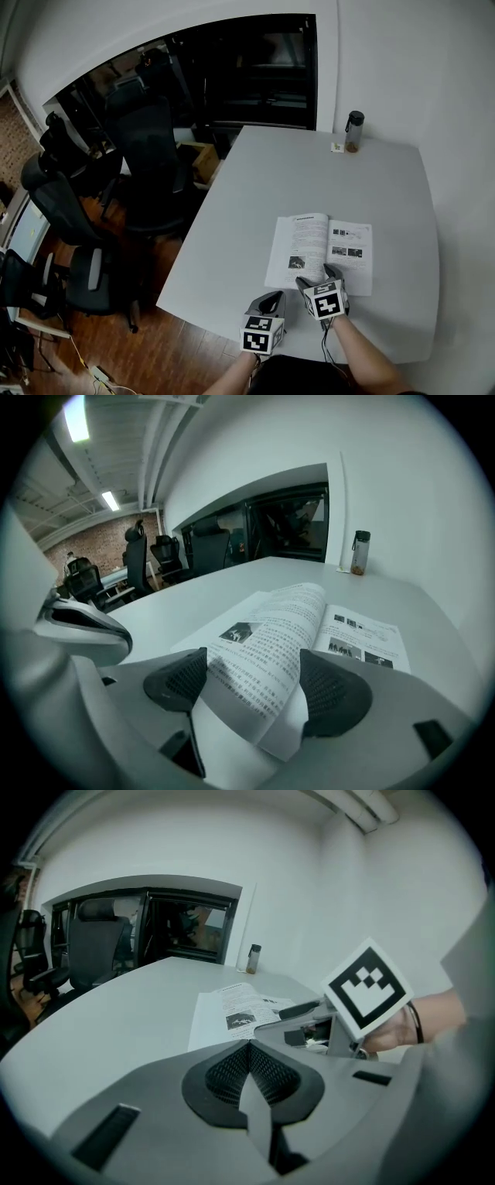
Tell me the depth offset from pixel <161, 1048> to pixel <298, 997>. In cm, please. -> 40.0
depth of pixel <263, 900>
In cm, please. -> 77.5
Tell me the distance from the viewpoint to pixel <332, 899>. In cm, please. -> 60.9
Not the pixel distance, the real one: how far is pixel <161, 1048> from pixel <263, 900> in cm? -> 101.5
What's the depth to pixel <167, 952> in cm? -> 142.1
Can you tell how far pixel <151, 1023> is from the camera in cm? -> 18.6
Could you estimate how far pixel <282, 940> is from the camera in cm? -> 90.8
